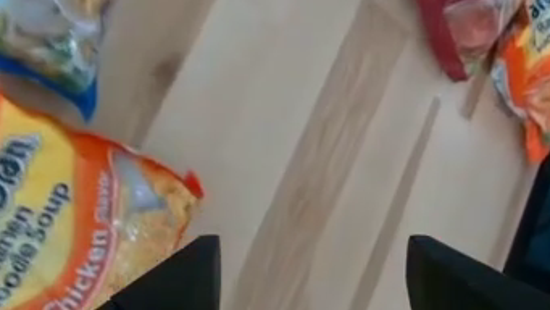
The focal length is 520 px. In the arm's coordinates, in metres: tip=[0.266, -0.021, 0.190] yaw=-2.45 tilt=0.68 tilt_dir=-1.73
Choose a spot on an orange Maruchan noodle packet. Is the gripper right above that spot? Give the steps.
Orange Maruchan noodle packet: pixel (62, 220)
Where the gripper would land: (121, 235)
Gap right in the picture ~ -0.026 m
Gap up in the picture ~ 0.007 m
Picture right, in the arm's axes = (cos(yaw), sin(yaw)) = (cos(-2.45), sin(-2.45)) = (-0.770, -0.638)
Picture up, in the arm's axes = (-sin(yaw), cos(yaw)) = (0.638, -0.770)
Move = gap right * picture right + gap up * picture up = -0.026 * (-0.770, -0.638) + 0.007 * (0.638, -0.770) = (0.024, 0.011) m
New position = tip + move = (0.266, -0.021) + (0.024, 0.011) = (0.290, -0.010) m
Length of the move = sqrt(0.024**2 + 0.011**2) = 0.026 m
Lined up (within 0.02 m)? 0.026 >= 0.02, so no
